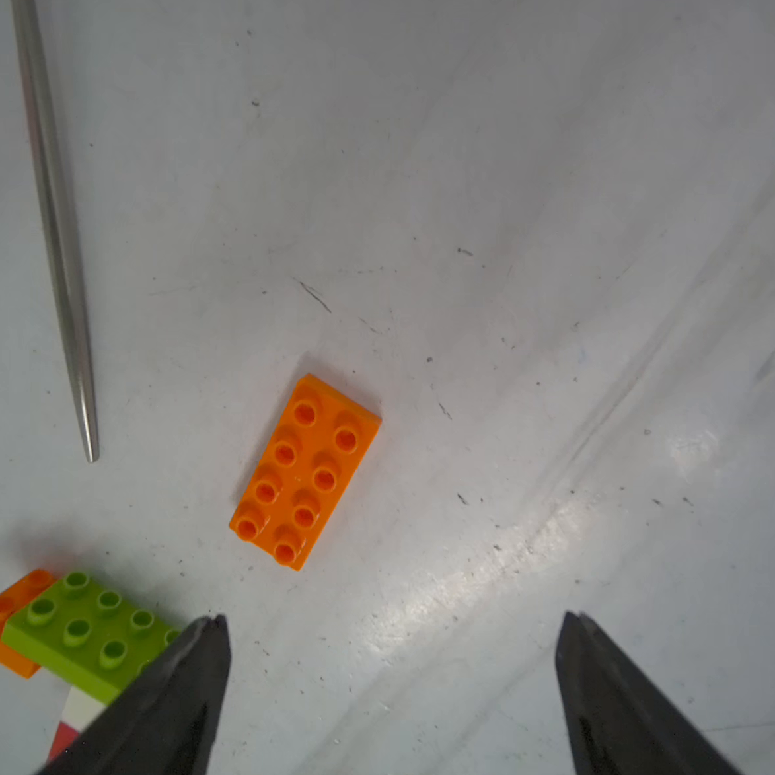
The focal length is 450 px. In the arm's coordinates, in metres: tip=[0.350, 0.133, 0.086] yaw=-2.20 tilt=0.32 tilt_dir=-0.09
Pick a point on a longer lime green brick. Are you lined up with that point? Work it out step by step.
Longer lime green brick: pixel (82, 633)
Where the gripper would land: (431, 494)
Error right in the image ≈ -0.135 m
Error up in the image ≈ -0.056 m
Image right, in the arm's axes = (cos(yaw), sin(yaw)) = (cos(-2.20), sin(-2.20)) = (-0.589, -0.808)
Image up, in the arm's axes = (-sin(yaw), cos(yaw)) = (0.808, -0.589)
Move = error right * image right + error up * image up = -0.135 * (-0.589, -0.808) + (-0.056) * (0.808, -0.589) = (0.034, 0.142) m
Goal = tip + move = (0.350, 0.133) + (0.034, 0.142) = (0.384, 0.275) m
Distance to move = sqrt(0.034^2 + 0.142^2) = 0.146 m
Lined up (within 0.02 m)? 0.146 >= 0.02, so no
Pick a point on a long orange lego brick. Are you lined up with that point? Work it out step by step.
Long orange lego brick: pixel (320, 441)
Where the gripper would land: (431, 494)
Error right in the image ≈ -0.038 m
Error up in the image ≈ 0.020 m
Image right, in the arm's axes = (cos(yaw), sin(yaw)) = (cos(-2.20), sin(-2.20)) = (-0.589, -0.808)
Image up, in the arm's axes = (-sin(yaw), cos(yaw)) = (0.808, -0.589)
Move = error right * image right + error up * image up = -0.038 * (-0.589, -0.808) + 0.020 * (0.808, -0.589) = (0.039, 0.019) m
Goal = tip + move = (0.350, 0.133) + (0.039, 0.019) = (0.389, 0.152) m
Distance to move = sqrt(0.039^2 + 0.019^2) = 0.043 m
Lined up (within 0.02 m)? 0.043 >= 0.02, so no
